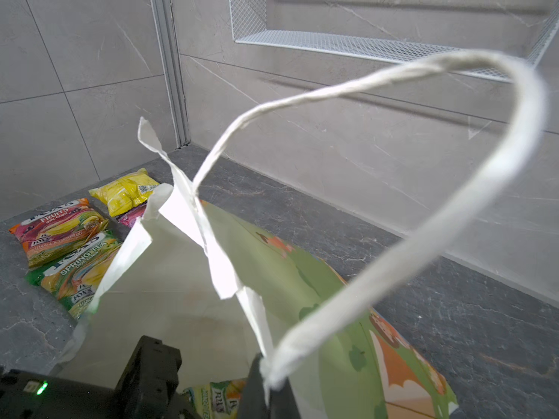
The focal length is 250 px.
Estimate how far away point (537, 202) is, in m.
0.39
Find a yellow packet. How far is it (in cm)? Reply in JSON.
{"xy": [129, 191], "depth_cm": 51.8}
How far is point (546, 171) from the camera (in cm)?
37.1
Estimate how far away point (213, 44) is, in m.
0.63
